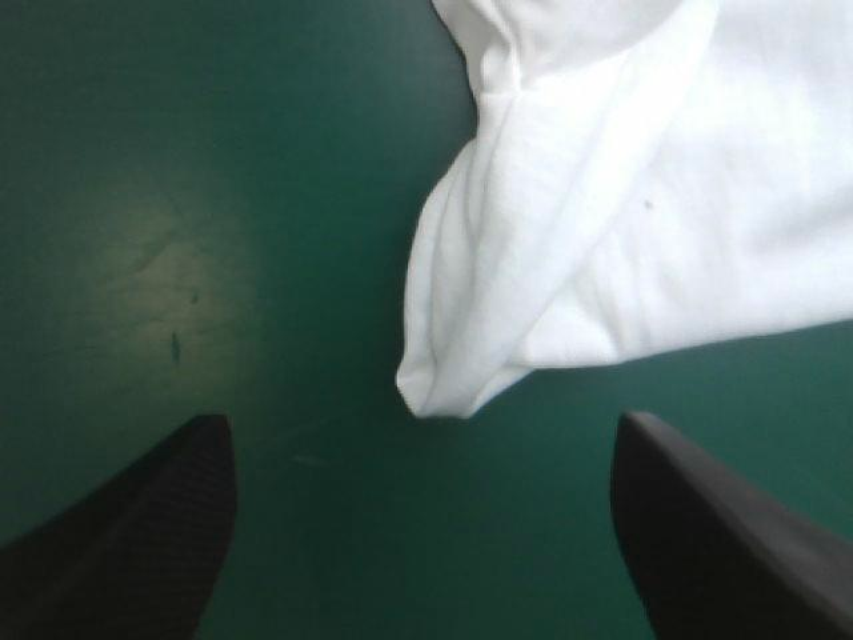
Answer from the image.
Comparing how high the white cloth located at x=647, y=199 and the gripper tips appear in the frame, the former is higher.
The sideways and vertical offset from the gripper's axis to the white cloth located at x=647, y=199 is 6 cm to the right and 3 cm up.
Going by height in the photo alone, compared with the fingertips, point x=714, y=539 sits lower.
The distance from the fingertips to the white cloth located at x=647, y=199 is 9 cm.
